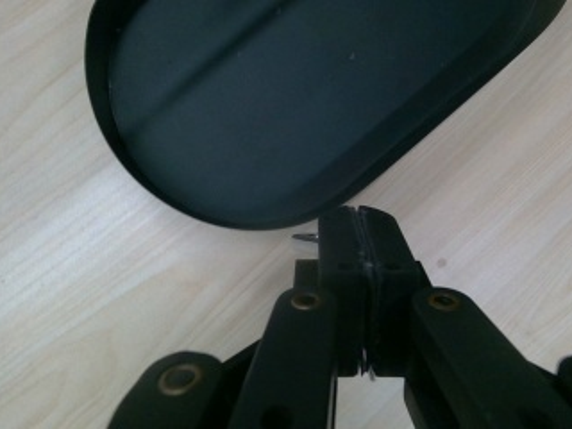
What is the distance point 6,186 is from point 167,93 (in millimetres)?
92

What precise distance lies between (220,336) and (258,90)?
0.14 metres

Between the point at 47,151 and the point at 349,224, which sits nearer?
the point at 349,224

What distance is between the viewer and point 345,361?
83 mm

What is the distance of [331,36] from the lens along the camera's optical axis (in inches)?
8.83

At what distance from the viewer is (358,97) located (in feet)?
0.75

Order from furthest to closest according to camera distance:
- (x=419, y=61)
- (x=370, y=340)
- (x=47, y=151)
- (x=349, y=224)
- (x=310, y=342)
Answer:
(x=419, y=61) → (x=47, y=151) → (x=349, y=224) → (x=370, y=340) → (x=310, y=342)

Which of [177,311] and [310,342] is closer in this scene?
[310,342]

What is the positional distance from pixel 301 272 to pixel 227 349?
143 mm

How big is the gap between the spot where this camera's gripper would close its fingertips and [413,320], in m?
0.04

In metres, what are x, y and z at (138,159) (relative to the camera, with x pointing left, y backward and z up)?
(0.078, -0.214, 0.029)

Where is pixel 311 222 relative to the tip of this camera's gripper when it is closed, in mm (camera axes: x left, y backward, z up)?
(3, -114, 3)

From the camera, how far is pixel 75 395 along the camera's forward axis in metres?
0.21

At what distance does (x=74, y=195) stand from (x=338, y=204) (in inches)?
5.58

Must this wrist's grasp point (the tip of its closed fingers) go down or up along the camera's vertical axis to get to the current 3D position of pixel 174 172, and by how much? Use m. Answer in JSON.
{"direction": "up", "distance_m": 0.030}

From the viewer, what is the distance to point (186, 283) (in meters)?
0.22

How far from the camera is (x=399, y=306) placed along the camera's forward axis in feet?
0.26

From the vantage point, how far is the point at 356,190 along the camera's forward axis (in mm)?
229

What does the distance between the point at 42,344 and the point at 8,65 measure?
5.58 inches

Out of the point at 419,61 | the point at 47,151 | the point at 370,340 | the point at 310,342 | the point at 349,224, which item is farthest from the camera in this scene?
the point at 419,61

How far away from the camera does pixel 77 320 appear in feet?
0.69

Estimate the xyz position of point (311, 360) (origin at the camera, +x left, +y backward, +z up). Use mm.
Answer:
(-4, -58, -22)

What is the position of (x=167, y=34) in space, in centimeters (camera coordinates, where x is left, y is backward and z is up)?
(6.3, -21.3, 9.6)

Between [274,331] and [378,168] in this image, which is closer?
[274,331]

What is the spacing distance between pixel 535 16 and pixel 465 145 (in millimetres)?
98

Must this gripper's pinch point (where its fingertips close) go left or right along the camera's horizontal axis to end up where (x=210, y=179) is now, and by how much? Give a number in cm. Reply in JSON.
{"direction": "left", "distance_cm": 6.0}

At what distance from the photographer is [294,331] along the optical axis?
0.07m
